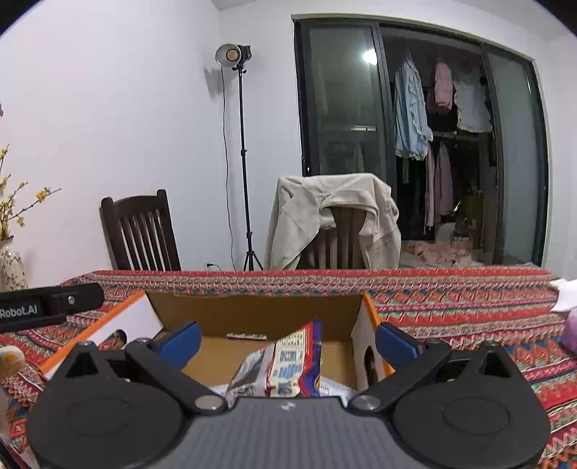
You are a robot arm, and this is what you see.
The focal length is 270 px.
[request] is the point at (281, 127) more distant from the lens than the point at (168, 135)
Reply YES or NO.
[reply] YES
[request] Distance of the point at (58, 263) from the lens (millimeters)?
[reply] 572
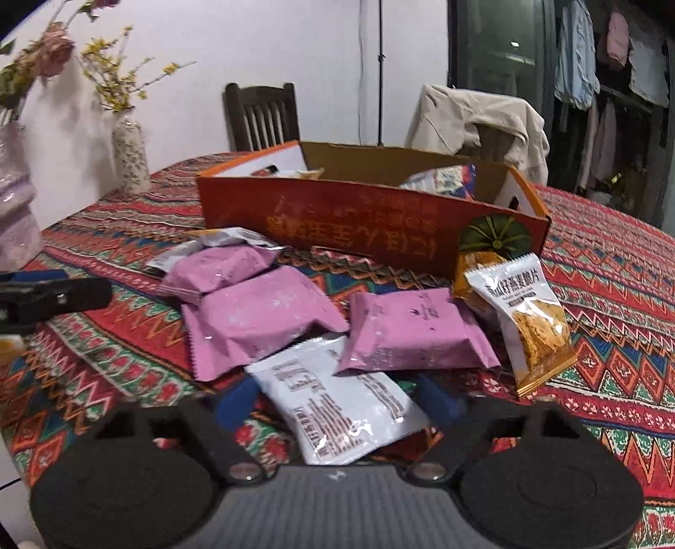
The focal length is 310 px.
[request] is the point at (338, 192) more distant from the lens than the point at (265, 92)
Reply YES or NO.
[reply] NO
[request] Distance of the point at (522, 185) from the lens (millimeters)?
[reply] 276
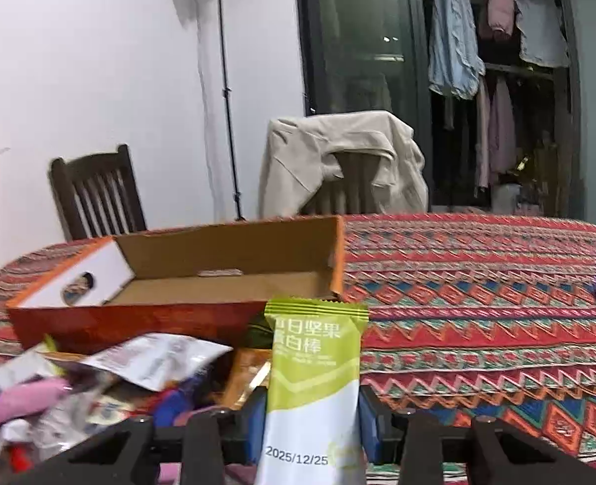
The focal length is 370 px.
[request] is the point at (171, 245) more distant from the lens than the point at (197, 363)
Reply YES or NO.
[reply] YES
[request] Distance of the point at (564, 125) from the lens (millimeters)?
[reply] 2848
